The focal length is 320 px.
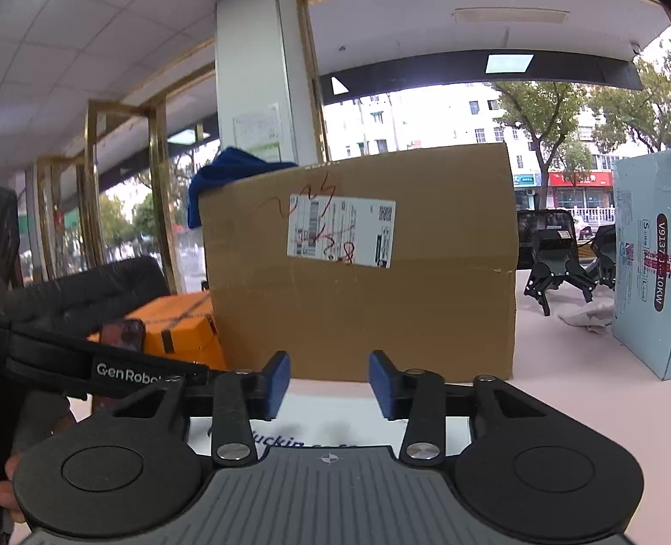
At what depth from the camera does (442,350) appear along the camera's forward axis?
36.7 centimetres

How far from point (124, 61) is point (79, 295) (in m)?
2.051

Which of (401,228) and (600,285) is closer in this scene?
(401,228)

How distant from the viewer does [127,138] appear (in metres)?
2.968

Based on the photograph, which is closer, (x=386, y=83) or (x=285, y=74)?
(x=285, y=74)

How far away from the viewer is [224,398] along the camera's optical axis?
0.251 ft

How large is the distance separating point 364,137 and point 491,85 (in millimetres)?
1771

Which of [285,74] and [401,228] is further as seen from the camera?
[285,74]

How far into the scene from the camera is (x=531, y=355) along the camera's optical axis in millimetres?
398

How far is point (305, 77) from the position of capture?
1827 mm

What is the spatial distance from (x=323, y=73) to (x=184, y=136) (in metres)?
1.857

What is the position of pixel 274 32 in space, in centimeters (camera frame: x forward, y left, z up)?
(153.4, 35.5, 146.8)

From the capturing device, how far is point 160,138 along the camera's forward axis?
2496 millimetres

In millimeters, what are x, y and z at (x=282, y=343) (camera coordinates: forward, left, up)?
(436, 73, -99)

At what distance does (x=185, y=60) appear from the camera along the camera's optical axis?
2163mm

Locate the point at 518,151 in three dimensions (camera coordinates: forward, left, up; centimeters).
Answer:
(323.3, -221.6, 147.3)

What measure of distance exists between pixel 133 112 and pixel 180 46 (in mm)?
778

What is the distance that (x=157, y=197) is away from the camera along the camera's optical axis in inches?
101.67

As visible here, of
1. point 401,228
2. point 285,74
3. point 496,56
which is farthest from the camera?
point 496,56

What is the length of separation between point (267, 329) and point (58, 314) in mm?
1596

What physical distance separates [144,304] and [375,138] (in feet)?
10.116

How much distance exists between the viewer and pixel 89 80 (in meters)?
1.889

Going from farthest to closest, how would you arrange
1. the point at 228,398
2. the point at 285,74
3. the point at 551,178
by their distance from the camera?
the point at 551,178
the point at 285,74
the point at 228,398
